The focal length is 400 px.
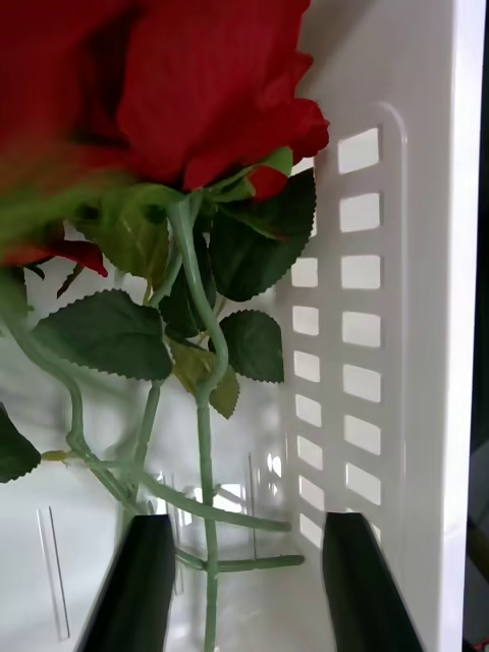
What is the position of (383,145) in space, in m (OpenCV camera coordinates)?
(0.058, -0.073, 0.159)

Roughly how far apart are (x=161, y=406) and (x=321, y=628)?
0.159m

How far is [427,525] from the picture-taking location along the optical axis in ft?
0.546

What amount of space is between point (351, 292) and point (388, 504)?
9.9 cm

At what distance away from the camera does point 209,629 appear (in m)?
0.235

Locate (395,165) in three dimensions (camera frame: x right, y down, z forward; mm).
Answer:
(61, -63, 156)

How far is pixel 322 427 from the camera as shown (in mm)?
215

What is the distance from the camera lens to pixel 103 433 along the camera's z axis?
0.650ft

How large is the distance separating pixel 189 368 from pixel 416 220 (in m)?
0.116

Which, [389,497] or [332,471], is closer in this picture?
[389,497]

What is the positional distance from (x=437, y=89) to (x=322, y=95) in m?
0.060

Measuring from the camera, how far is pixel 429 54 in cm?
13.9

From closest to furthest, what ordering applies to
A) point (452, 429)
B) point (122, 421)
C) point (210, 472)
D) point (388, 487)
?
point (452, 429) < point (388, 487) < point (122, 421) < point (210, 472)

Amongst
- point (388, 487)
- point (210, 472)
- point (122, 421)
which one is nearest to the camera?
point (388, 487)

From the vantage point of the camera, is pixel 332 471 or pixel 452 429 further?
pixel 332 471

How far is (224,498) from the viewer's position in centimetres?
23.3

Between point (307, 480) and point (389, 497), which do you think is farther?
point (307, 480)

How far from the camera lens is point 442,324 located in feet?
0.488

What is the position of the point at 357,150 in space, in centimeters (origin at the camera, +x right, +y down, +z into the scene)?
(5.1, -7.6, 17.1)

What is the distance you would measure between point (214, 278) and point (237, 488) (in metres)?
0.125

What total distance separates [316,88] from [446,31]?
0.210 ft

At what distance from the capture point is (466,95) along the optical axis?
0.445 ft

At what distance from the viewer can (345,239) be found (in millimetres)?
183
